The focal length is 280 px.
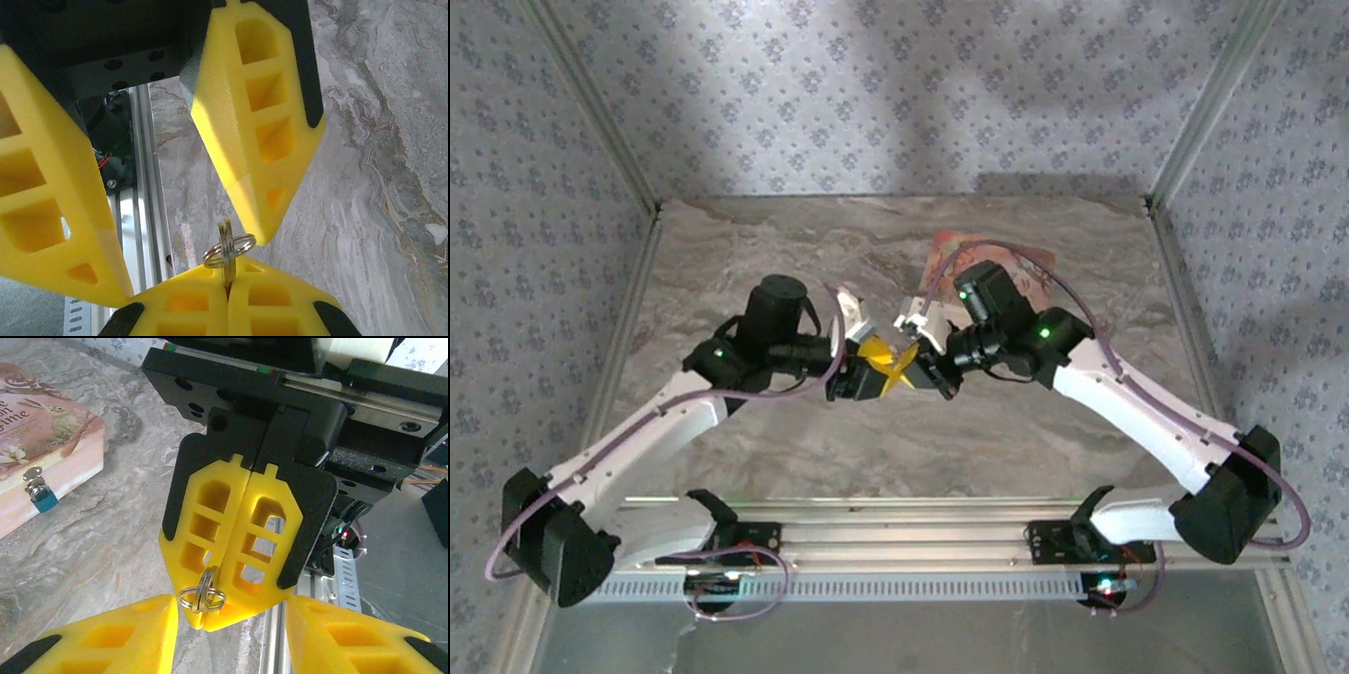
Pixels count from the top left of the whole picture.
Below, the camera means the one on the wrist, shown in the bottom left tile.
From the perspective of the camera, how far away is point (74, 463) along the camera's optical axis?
0.358 metres

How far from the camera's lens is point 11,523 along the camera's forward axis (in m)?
0.317

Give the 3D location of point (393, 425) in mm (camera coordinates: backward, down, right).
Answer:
(-87, -26, 53)

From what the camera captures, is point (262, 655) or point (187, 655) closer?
point (187, 655)

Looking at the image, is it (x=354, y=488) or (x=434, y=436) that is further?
(x=354, y=488)

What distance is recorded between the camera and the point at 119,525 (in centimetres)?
38.1

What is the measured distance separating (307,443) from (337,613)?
0.048 metres

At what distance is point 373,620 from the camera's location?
0.232 feet

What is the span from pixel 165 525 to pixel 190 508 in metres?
0.012

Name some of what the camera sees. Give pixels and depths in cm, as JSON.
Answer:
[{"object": "small blue padlock", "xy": [45, 499], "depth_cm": 33.0}, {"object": "pink box", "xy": [49, 436], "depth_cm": 32.8}]

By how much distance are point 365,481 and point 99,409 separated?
52.9 centimetres

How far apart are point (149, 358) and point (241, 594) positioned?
8.7 cm

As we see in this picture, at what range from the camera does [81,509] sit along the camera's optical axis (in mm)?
376

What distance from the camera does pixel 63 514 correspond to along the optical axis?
0.364 m

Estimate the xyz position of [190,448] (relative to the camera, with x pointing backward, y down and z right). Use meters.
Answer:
(-0.090, -0.019, -0.012)

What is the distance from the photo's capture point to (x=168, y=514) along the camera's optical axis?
3.77 inches

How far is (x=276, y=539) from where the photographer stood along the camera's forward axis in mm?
86

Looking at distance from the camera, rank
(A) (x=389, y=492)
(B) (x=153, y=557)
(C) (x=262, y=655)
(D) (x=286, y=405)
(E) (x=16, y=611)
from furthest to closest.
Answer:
(B) (x=153, y=557), (C) (x=262, y=655), (E) (x=16, y=611), (A) (x=389, y=492), (D) (x=286, y=405)
